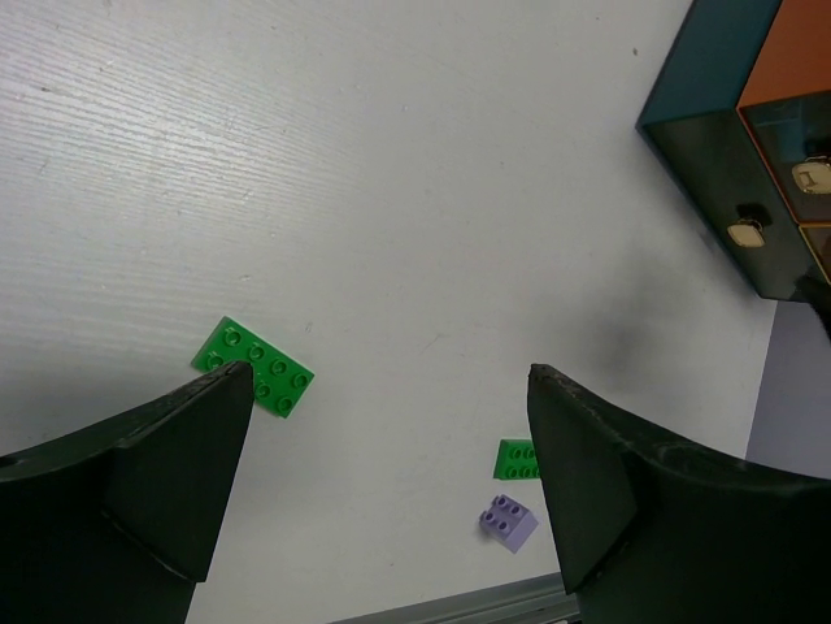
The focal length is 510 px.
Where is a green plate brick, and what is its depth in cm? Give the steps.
Location: (281, 380)
Edges: (208, 340), (298, 399)
Apparent span = √((298 - 208)² + (399 - 340)²) = 108 px
Physical span ≈ 6.3 cm
Distance from the camera = focal length × physical span / apparent span = 510 × 6.3 / 108 = 29.8 cm
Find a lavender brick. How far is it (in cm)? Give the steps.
Location: (509, 520)
Edges: (491, 508), (528, 536)
Apparent span = √((528 - 491)² + (536 - 508)²) = 46 px
Physical span ≈ 3.5 cm
Distance from the camera = focal length × physical span / apparent span = 510 × 3.5 / 46 = 38.8 cm
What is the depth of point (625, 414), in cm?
10.2
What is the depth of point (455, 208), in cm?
36.1
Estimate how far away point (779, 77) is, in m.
0.368
